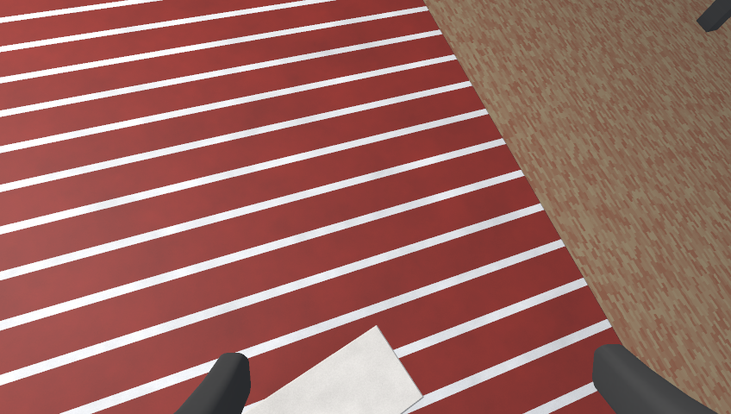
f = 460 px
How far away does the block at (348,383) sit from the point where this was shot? about 29 centimetres
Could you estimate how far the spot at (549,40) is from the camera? about 178 centimetres
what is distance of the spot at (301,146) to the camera about 46 centimetres
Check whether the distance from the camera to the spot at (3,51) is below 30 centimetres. no
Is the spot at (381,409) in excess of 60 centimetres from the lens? no
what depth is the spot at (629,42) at about 183 centimetres
